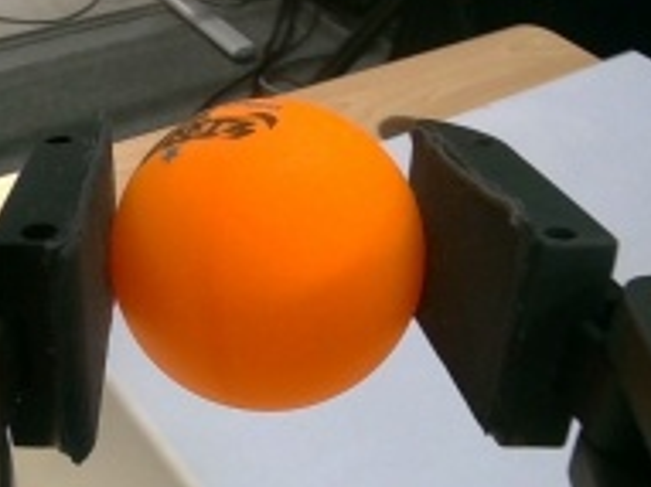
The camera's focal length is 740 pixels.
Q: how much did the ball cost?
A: can't tell from the photo
Q: What's the depth of the surface at column 151, row 63 in this frame? Reply in plain English.
A: Estimated at 176.9cm.
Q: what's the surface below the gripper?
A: It looks like a light wood tabletop with a white sheet on it.
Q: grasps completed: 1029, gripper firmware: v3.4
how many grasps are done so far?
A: 1029 grasps have been completed.
Q: Tell me how far into the scene the orange ball at column 267, row 250 sits, measured from the camera. Reply in plain English.
A: It's 9.6cm away.
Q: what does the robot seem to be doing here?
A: It seems to be gripping a ball between its two jaws.
